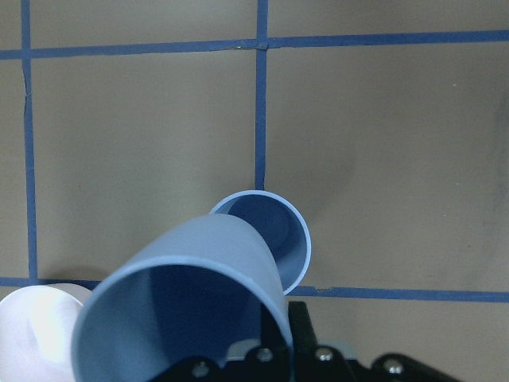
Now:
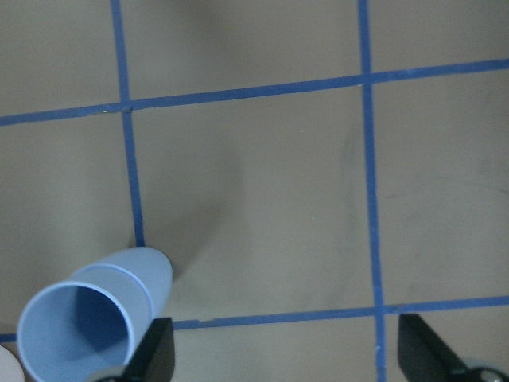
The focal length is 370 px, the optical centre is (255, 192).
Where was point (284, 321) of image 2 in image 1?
[412, 300]
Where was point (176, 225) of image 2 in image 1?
[301, 179]
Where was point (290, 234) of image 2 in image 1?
[430, 199]
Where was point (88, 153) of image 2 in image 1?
[215, 91]
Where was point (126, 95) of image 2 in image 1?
[263, 31]
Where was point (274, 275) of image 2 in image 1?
[406, 245]
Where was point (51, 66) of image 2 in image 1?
out of view
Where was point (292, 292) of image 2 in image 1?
[425, 266]
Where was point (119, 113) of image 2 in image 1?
[254, 50]
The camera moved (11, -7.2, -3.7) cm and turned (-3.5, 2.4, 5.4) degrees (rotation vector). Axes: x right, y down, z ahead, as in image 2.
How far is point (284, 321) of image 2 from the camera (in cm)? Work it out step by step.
Same point in image 1: (412, 300)
Lens distortion: small
Without the rotation = (412, 300) rotated by (3.5, -2.4, -5.4) degrees = (400, 260)
Shift in x = 400 - 284 = 116 px
Pixels from centre = 400 - 255 = 145 px
Depth = (focal length * move right - pixels from centre * move ahead) / shift = (370 * 11 - 145 * (-3.7)) / 116 = (4070 - (-536.5)) / 116 = 4606.5 / 116 = 39.7 cm
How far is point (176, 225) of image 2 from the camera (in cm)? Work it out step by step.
Same point in image 1: (301, 179)
Lens distortion: small
Without the rotation = (301, 179) rotated by (3.5, -2.4, -5.4) degrees = (283, 153)
Shift in x = 283 - 176 = 107 px
Pixels from centre = 283 - 255 = 28 px
Depth = (focal length * move right - pixels from centre * move ahead) / shift = (370 * 11 - 28 * (-3.7)) / 107 = (4070 - (-103.6)) / 107 = 4173.6 / 107 = 39.0 cm
